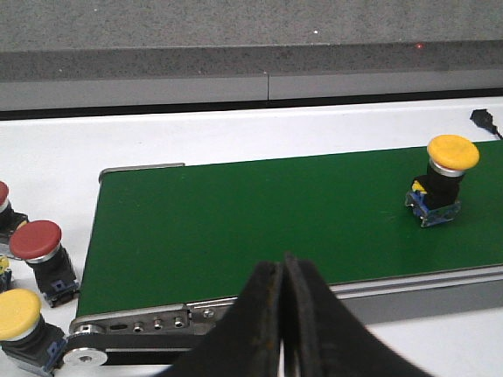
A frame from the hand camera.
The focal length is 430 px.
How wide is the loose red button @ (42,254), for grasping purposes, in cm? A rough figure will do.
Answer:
Close to 4 cm.
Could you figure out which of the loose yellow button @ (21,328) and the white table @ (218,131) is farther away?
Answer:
I'd go with the white table.
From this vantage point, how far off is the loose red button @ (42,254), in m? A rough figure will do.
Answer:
Close to 0.34 m.
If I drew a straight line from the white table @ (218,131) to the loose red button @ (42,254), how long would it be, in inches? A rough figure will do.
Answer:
11 in
